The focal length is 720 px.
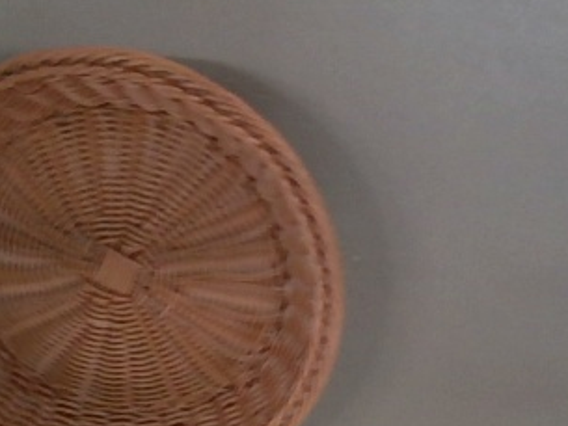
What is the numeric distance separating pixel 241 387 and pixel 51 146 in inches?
7.92

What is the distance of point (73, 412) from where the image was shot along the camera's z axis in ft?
1.65

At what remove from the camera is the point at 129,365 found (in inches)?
19.49

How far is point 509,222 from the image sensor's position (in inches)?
18.14

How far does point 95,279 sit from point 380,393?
0.687ft

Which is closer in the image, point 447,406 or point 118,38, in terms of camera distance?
point 118,38

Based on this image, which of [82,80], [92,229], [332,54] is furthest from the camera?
[92,229]

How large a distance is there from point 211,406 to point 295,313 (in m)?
0.09

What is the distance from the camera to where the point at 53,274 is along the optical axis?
48.2 centimetres

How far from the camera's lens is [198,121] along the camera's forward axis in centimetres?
43.0

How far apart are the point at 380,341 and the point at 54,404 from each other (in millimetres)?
232

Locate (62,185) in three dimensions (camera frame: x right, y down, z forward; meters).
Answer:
(-0.144, -0.018, 0.465)

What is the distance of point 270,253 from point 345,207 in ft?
0.18

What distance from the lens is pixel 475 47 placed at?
43.4cm

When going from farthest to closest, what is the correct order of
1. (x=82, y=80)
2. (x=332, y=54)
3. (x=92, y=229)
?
(x=92, y=229), (x=332, y=54), (x=82, y=80)

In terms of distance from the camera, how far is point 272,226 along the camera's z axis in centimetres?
45.6

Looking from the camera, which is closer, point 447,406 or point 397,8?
point 397,8

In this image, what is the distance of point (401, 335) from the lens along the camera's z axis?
0.49 metres

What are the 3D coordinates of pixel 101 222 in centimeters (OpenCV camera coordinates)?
(-12.0, 0.6, 47.0)

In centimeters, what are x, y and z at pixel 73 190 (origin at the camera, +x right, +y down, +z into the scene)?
(-13.7, -1.4, 46.6)

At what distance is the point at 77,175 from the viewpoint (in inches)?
18.20

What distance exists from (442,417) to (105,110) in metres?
0.31
